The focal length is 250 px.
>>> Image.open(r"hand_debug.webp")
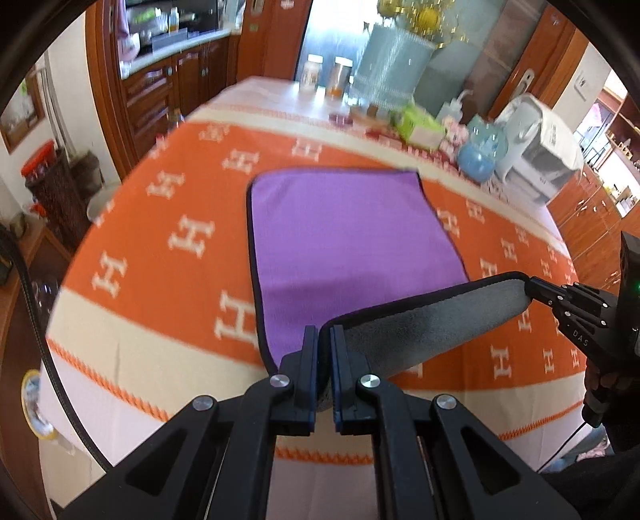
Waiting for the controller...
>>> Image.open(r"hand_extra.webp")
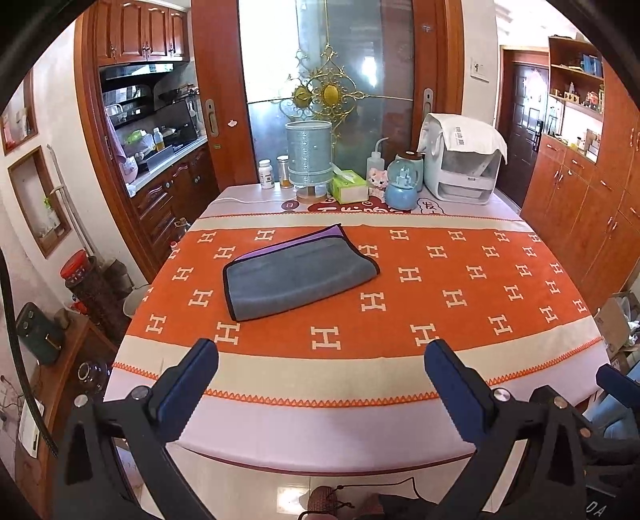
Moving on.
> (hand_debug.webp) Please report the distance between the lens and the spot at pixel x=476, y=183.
roughly 485 millimeters
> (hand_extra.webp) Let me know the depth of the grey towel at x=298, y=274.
roughly 496 millimeters
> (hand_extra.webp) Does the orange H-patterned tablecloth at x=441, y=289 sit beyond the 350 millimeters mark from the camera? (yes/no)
yes
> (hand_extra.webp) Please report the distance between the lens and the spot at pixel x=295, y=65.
roughly 638 millimeters
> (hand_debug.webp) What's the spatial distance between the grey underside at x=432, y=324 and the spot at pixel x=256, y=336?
roughly 157 millimeters
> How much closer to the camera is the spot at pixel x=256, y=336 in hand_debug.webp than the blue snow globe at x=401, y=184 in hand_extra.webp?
444 millimeters
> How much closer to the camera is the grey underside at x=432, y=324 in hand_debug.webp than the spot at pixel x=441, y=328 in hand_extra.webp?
253 millimeters
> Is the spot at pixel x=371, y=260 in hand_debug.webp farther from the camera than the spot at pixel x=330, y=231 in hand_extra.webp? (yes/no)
no
